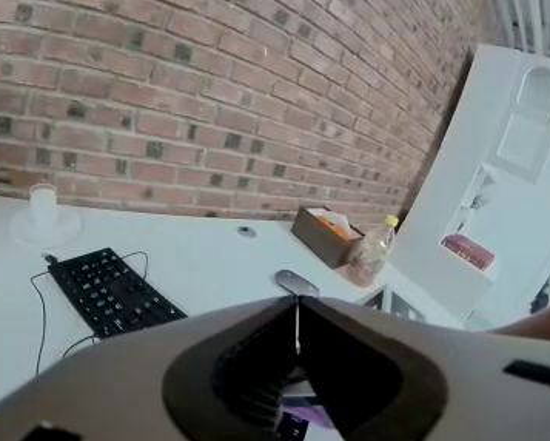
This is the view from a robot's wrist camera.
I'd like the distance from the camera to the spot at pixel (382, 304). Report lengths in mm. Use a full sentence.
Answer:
The spot at pixel (382, 304) lies at roughly 202 millimetres from the camera.
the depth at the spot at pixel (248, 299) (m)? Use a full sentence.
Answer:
In this image, the depth of the spot at pixel (248, 299) is roughly 0.463 metres.
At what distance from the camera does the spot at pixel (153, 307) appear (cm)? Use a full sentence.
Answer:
The spot at pixel (153, 307) lies at roughly 34.7 centimetres from the camera.
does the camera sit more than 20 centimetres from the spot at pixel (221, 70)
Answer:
yep
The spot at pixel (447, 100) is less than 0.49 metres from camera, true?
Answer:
nope
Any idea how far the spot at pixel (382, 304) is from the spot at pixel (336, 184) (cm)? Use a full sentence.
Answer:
The straight-line distance between the spot at pixel (382, 304) and the spot at pixel (336, 184) is 75.4 centimetres.
